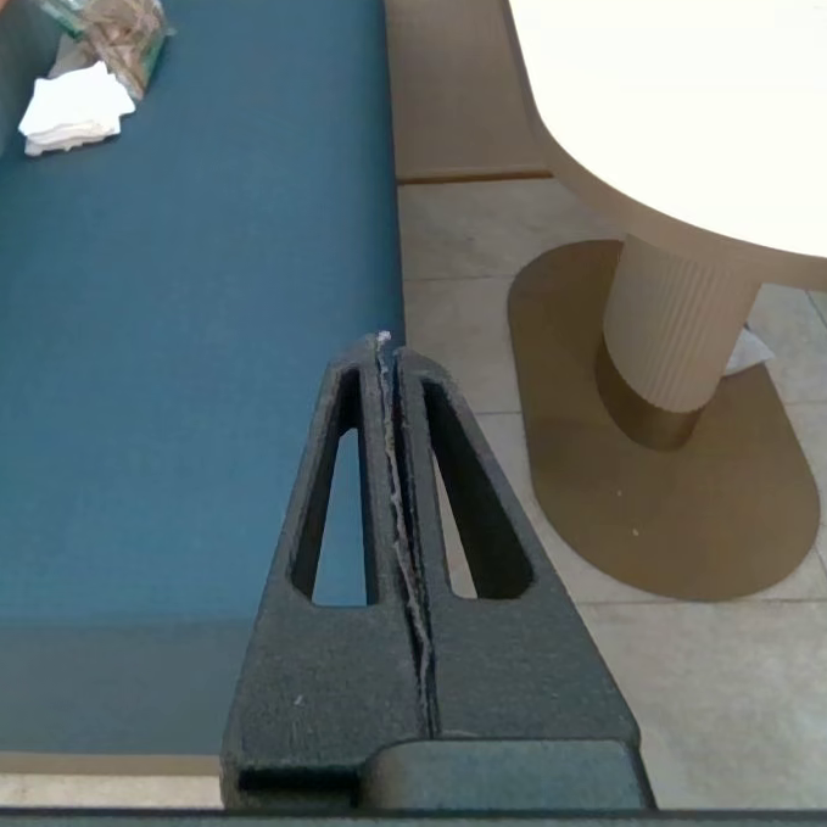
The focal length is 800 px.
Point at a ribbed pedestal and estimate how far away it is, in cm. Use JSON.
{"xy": [672, 340], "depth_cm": 104.6}
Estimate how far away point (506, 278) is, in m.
1.47
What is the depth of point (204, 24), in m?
1.24
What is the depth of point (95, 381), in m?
0.72
